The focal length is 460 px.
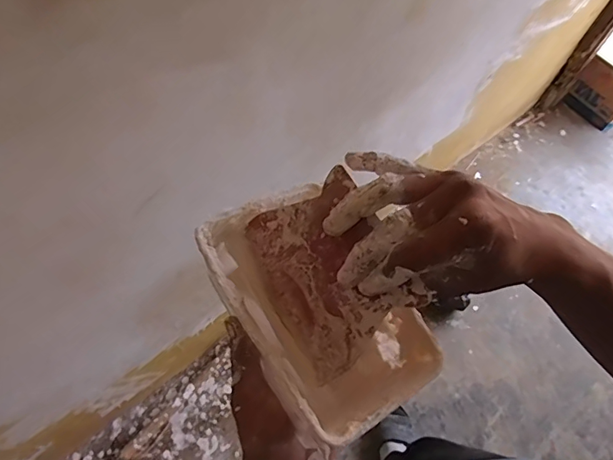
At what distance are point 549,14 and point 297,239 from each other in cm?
116.1

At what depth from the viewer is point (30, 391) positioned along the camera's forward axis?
80.7 centimetres

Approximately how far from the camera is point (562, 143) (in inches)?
68.85

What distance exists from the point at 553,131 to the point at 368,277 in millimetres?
1788

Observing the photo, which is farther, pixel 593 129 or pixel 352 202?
pixel 593 129

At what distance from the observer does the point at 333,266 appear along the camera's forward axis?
0.31 meters

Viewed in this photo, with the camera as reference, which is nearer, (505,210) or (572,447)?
(505,210)

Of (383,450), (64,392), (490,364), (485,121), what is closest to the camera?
(64,392)

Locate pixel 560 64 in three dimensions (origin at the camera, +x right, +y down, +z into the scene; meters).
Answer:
(0.877, -0.573, 1.584)

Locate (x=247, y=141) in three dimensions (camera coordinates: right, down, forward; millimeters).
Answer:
(-90, -134, 696)

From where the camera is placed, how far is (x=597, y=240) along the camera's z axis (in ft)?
5.31

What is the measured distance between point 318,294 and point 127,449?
1.11 metres

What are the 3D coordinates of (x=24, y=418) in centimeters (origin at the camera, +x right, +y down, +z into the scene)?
(-54.4, 36.4, 88.5)

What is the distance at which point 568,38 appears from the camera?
1487mm

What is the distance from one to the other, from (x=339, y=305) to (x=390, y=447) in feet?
3.38

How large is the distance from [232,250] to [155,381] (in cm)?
99.2

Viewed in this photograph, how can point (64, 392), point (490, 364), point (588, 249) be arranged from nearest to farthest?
1. point (588, 249)
2. point (64, 392)
3. point (490, 364)

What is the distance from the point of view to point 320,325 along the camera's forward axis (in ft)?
1.03

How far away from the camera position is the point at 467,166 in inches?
66.71

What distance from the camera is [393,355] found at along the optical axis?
1.181ft

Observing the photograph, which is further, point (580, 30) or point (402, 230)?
point (580, 30)

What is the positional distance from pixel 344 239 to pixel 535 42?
1.47m

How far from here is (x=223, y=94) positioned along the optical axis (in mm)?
613
